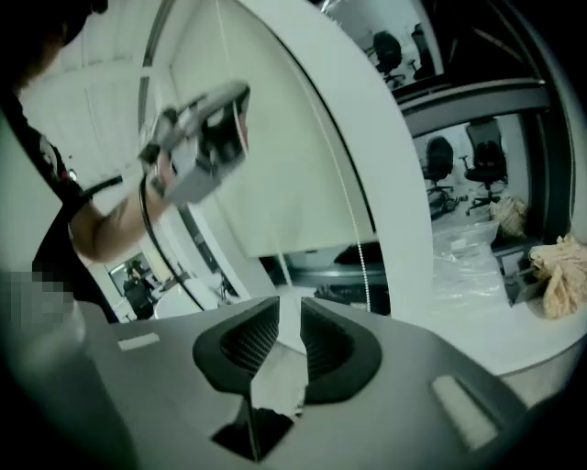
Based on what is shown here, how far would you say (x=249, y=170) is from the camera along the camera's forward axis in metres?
0.508

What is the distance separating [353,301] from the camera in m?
0.457

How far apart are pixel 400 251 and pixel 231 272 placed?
0.842m

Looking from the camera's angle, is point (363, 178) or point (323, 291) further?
point (323, 291)

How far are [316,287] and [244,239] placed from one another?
0.503 meters

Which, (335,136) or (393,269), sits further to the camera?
(335,136)

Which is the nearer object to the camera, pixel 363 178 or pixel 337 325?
pixel 337 325

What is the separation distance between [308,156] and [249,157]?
246 mm

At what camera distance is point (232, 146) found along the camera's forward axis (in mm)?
172

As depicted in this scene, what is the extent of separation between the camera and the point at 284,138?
0.373 metres

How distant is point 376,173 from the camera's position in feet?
0.585

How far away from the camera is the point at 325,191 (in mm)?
383

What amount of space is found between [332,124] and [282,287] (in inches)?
37.79

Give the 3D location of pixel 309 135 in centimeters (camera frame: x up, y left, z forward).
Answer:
(26.1, -4.6, 33.4)

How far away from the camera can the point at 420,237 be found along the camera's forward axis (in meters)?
0.171

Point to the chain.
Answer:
[359, 250]

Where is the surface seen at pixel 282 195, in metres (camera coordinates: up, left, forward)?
(0.125, 0.034, 0.470)

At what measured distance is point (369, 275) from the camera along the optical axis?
0.609 m
